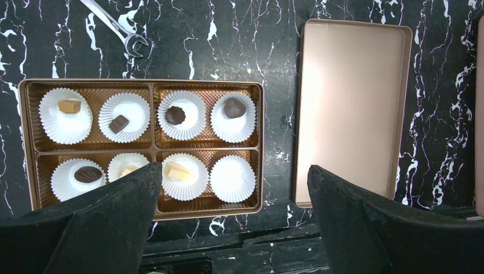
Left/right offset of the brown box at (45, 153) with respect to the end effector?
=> left: 25.7 centimetres
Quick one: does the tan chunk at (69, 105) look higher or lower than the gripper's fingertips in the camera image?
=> higher
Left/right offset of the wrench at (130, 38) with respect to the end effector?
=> left: 15.9 centimetres
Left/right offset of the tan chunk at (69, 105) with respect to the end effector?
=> left: 23.7 centimetres
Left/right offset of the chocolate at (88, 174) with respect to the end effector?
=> left: 22.4 centimetres
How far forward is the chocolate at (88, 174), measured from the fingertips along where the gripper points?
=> 11.5 centimetres
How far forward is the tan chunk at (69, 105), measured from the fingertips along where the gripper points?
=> 17.7 centimetres
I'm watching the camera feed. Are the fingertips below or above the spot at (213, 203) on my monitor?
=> above
